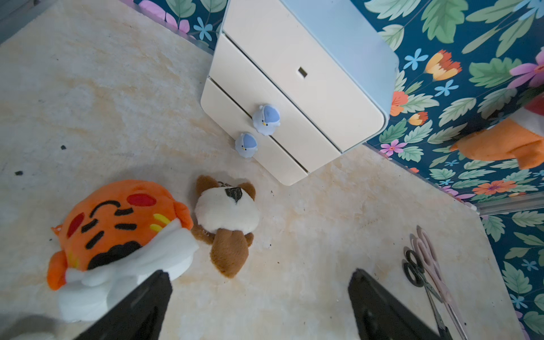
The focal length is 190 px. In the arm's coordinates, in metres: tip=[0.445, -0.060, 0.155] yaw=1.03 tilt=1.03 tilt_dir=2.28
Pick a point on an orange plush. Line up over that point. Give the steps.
Orange plush: at (117, 223)
Spot straight below the gripper: (203, 278)
Gap right in the picture ≈ -0.080 m
Gap up in the picture ≈ 0.034 m
Picture right, in the arm's axes = (cos(yaw), sin(yaw)) = (cos(1.03), sin(1.03)) = (0.515, 0.857)
Picture up, in the arm's axes = (-sin(yaw), cos(yaw)) = (-0.857, 0.515)
Move = gap right · picture right + gap up · picture up = -0.080 · (0.515, 0.857) + 0.034 · (-0.857, 0.515) = (-0.070, -0.051) m
Goal = tip + move = (0.445, -0.060) + (-0.070, -0.051) = (0.375, -0.111) m
Distance to move = √((-0.070)² + (-0.051)²) = 0.087 m
Lined up before the move (within 0.02 m)? 0.087 ≥ 0.02, so no
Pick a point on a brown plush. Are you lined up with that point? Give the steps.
Brown plush: at (227, 223)
Spot straight below the gripper: (203, 278)
Gap right in the picture ≈ 0.010 m
Gap up in the picture ≈ 0.048 m
Picture right, in the arm's axes = (cos(yaw), sin(yaw)) = (cos(1.03), sin(1.03)) = (0.515, 0.857)
Picture up, in the arm's axes = (-sin(yaw), cos(yaw)) = (-0.857, 0.515)
Move = gap right · picture right + gap up · picture up = 0.010 · (0.515, 0.857) + 0.048 · (-0.857, 0.515) = (-0.036, 0.033) m
Goal = tip + move = (0.445, -0.060) + (-0.036, 0.033) = (0.409, -0.027) m
Distance to move = √((-0.036)² + 0.033²) = 0.049 m
Lined up (within 0.02 m)? 0.049 ≥ 0.02, so no
